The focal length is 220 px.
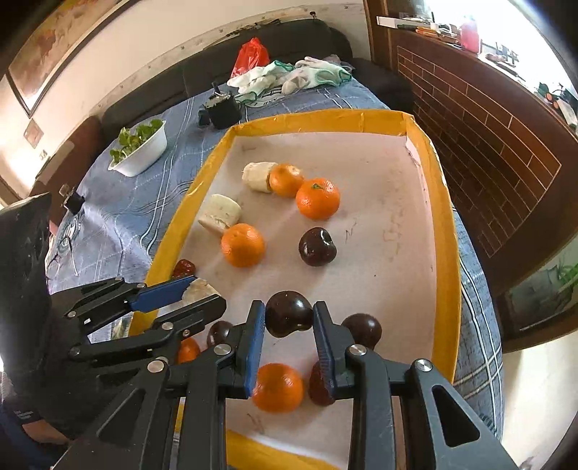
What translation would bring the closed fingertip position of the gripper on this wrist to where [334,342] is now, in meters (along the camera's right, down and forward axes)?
(0.019, 0.002, -0.046)

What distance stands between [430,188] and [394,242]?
0.062m

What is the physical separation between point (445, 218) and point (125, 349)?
0.213 m

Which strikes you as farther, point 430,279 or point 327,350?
point 430,279

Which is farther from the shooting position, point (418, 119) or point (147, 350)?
point (418, 119)

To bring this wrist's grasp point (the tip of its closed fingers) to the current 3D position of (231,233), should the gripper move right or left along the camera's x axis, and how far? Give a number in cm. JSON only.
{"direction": "left", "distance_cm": 4.5}

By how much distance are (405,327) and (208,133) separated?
16.22 inches

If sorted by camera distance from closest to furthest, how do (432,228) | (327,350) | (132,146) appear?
(327,350) → (432,228) → (132,146)

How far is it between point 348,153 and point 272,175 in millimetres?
92

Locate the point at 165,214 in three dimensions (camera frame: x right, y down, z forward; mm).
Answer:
(-165, -49, 273)

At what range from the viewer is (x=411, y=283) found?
0.144 m

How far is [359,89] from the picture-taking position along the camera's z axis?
12.70 inches

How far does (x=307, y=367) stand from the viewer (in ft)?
0.459

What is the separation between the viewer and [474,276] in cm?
13.9

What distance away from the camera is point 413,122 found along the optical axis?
0.171 meters

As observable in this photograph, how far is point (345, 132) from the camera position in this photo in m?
0.227

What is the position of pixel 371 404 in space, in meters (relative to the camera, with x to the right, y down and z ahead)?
(0.025, 0.046, 0.050)

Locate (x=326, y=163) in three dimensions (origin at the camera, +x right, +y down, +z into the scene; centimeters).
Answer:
(4.5, -9.2, 22.6)

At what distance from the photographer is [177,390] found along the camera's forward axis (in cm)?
6.1

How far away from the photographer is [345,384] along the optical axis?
0.215ft

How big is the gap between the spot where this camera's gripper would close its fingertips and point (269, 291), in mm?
49

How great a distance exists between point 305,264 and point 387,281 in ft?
0.217

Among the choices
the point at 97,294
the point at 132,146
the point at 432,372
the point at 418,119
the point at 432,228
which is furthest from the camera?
the point at 418,119

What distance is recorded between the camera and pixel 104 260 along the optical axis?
273mm

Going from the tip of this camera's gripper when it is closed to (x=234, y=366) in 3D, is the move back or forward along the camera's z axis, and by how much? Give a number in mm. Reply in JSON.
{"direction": "back", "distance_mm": 56}

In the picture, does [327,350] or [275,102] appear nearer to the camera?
[327,350]

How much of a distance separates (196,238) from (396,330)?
206mm
